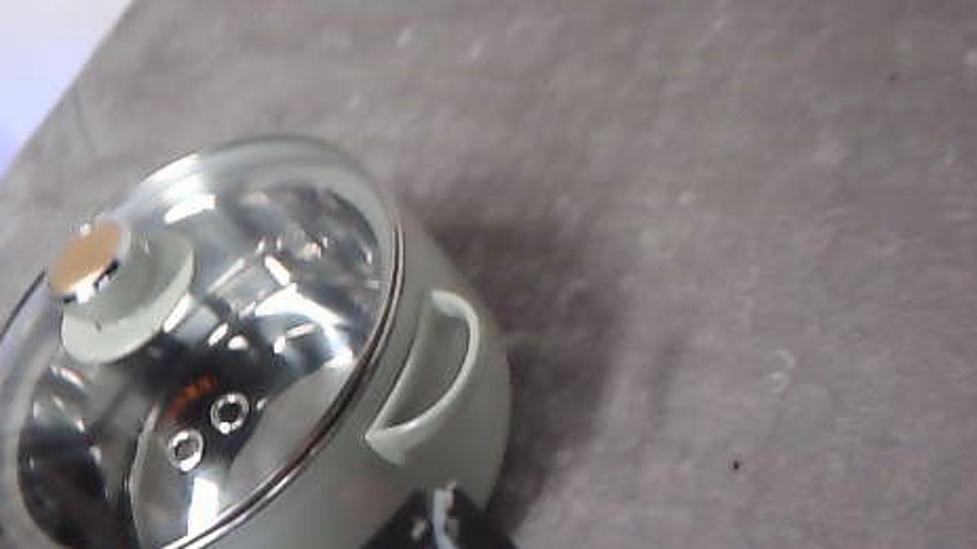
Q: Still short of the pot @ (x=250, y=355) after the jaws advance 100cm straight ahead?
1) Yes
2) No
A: 2
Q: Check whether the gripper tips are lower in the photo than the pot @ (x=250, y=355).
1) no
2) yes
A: 2
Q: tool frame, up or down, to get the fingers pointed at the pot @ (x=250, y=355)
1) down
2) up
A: 1
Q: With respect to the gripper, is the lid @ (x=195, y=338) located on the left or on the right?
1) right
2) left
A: 2
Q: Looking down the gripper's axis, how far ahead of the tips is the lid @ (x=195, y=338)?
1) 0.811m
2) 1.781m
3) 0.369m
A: 3
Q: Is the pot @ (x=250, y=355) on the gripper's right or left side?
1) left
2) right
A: 1
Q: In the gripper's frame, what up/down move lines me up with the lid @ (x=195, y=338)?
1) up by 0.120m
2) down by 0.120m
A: 2
